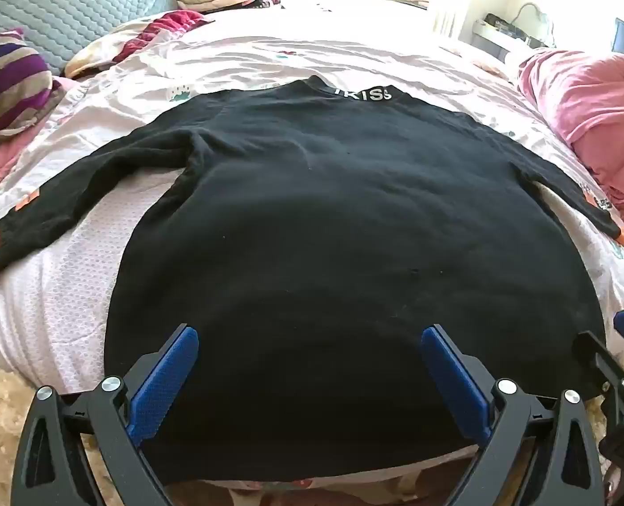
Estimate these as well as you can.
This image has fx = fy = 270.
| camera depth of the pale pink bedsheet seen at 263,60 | 44.3 centimetres. |
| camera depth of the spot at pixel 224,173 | 20.8 centimetres. |
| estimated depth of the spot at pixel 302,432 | 12.3 centimetres. |
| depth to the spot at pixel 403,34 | 90.0 centimetres. |
